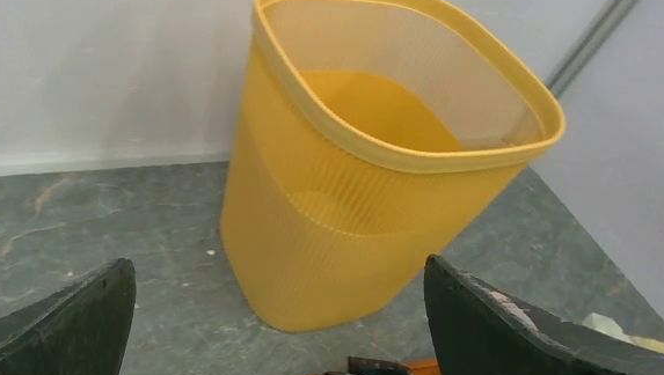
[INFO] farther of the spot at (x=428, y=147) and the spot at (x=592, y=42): the spot at (x=592, y=42)
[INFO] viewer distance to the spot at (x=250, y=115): 44.2cm
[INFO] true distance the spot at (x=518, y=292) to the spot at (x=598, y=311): 14.4cm
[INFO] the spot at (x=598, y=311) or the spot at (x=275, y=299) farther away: the spot at (x=598, y=311)
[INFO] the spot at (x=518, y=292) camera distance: 72.1cm
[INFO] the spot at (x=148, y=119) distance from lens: 62.6cm
